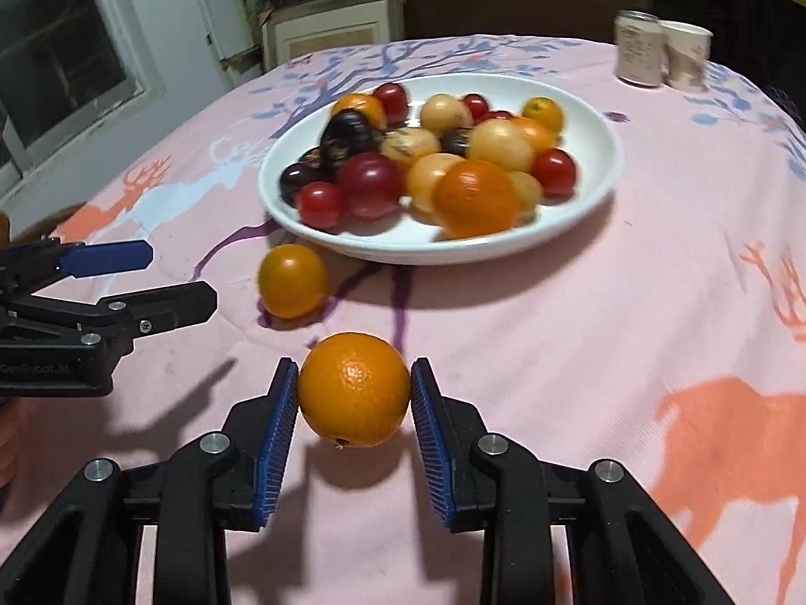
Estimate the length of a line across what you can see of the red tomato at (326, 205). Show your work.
Real size ≈ 2.9 cm
Endpoints: (296, 205), (345, 205)
Size in pixels = 345 - 296 = 49 px
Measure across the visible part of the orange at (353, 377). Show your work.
Real size ≈ 3.5 cm
Endpoints: (351, 446), (356, 332)
Size in pixels = √((356 - 351)² + (446 - 332)²) = 114 px
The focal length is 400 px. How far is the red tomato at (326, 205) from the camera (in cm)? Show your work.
Distance from the camera = focal length · real size / size in pixels = 400 · 2.9 / 49 = 23.7 cm
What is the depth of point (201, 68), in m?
1.35
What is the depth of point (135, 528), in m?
0.06
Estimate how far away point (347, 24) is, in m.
1.28
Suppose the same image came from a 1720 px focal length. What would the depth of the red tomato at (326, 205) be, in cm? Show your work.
Distance from the camera = focal length · real size / size in pixels = 1720 · 2.9 / 49 = 101.8 cm
